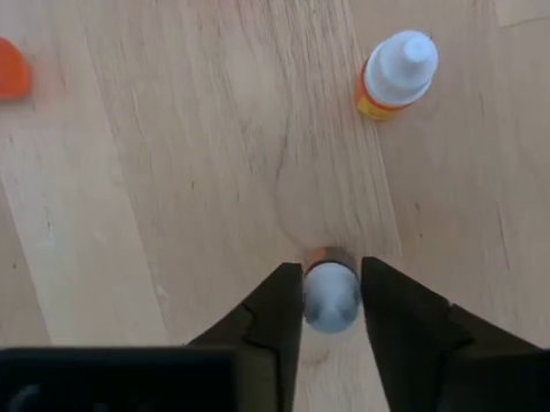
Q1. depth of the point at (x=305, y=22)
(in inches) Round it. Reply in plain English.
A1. Looks like 5 inches.

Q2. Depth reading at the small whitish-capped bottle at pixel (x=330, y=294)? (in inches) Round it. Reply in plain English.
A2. Close to 4 inches.

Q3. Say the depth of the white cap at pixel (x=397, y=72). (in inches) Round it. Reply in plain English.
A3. 4 inches from the camera.

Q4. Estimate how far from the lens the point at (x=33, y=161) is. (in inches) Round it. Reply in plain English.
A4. It's roughly 6 inches from the lens.

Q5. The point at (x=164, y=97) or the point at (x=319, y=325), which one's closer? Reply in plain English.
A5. The point at (x=319, y=325) is closest.

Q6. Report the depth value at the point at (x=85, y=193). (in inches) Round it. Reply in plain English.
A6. It's about 6 inches away.

